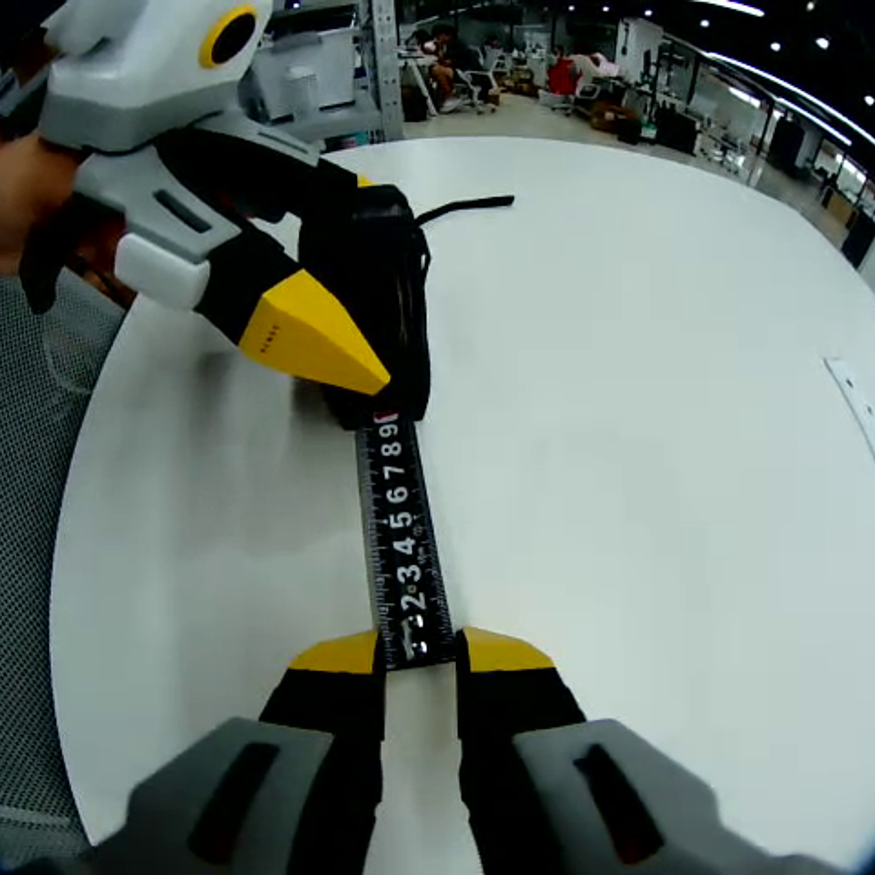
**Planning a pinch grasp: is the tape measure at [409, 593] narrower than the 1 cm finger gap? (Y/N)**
N

